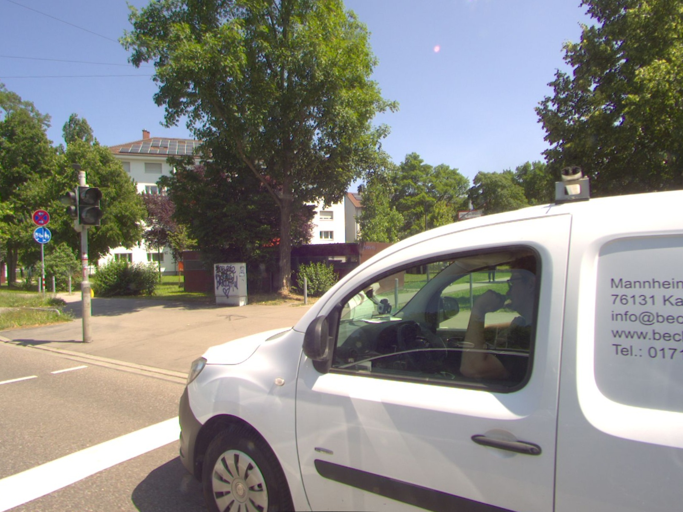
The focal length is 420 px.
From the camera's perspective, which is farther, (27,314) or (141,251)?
(141,251)

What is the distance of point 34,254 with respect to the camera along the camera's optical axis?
28.1 metres

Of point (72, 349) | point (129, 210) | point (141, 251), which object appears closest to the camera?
point (72, 349)

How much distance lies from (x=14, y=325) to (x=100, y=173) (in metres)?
23.2

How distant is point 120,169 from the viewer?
1128 inches

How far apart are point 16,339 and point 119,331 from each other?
2.08m

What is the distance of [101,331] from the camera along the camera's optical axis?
9.28 metres

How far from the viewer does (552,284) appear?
1.79 m

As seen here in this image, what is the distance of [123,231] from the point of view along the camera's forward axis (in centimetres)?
2864

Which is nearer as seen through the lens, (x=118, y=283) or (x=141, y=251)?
(x=118, y=283)

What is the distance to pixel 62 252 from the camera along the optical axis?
2503 centimetres

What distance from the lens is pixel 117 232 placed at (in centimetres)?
2793

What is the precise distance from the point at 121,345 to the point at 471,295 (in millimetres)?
7839

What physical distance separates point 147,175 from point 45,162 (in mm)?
17544

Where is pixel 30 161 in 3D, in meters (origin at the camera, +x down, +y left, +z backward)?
(-7.20, 24.44, -32.10)

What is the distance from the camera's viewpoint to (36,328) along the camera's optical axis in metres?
9.84

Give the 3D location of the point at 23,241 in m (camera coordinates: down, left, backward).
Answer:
(-1.14, 25.95, -33.15)

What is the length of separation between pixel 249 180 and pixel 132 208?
1743 cm

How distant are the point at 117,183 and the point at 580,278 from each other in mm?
33080

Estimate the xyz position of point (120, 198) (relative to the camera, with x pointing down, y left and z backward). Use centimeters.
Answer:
(-395, 1587, -2942)

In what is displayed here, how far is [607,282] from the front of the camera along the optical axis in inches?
60.0

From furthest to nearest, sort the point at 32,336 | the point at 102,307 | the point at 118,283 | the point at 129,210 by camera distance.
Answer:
the point at 129,210
the point at 118,283
the point at 102,307
the point at 32,336

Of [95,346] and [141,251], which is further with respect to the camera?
[141,251]
